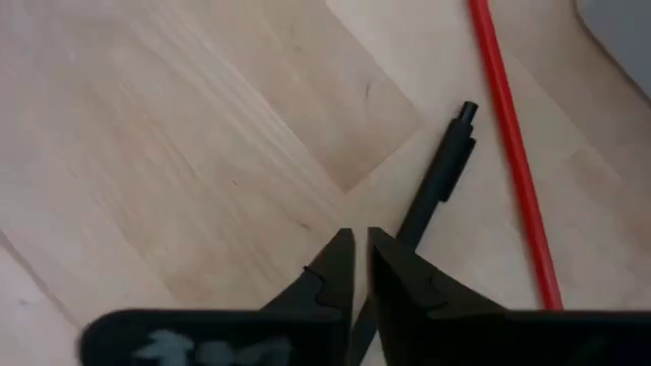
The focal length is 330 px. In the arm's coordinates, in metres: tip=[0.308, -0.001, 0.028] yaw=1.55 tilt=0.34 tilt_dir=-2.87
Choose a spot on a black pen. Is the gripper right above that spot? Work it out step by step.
Black pen: pixel (437, 178)
Spot straight below the gripper: (359, 222)
Gap right in the picture ≈ 0.034 m
Gap up in the picture ≈ 0.020 m
Picture right, in the arm's axes = (cos(yaw), sin(yaw)) = (cos(1.55), sin(1.55)) = (0.021, 1.000)
Picture up, in the arm's axes = (-sin(yaw), cos(yaw)) = (-1.000, 0.021)
Move = gap right × picture right + gap up × picture up = 0.034 × (0.021, 1.000) + 0.020 × (-1.000, 0.021) = (-0.019, 0.034) m
Target = tip + move = (0.308, -0.001) + (-0.019, 0.034) = (0.289, 0.033) m
Distance to move = √((-0.019)² + 0.034²) = 0.039 m
Lined up (within 0.02 m)? 0.039 ≥ 0.02, so no
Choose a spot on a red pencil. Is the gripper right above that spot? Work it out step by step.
Red pencil: pixel (514, 153)
Spot straight below the gripper: (359, 222)
Gap right in the picture ≈ 0.066 m
Gap up in the picture ≈ 0.031 m
Picture right, in the arm's axes = (cos(yaw), sin(yaw)) = (cos(1.55), sin(1.55)) = (0.021, 1.000)
Picture up, in the arm's axes = (-sin(yaw), cos(yaw)) = (-1.000, 0.021)
Move = gap right × picture right + gap up × picture up = 0.066 × (0.021, 1.000) + 0.031 × (-1.000, 0.021) = (-0.030, 0.067) m
Target = tip + move = (0.308, -0.001) + (-0.030, 0.067) = (0.278, 0.066) m
Distance to move = √((-0.030)² + 0.067²) = 0.073 m
Lined up (within 0.02 m)? 0.073 ≥ 0.02, so no
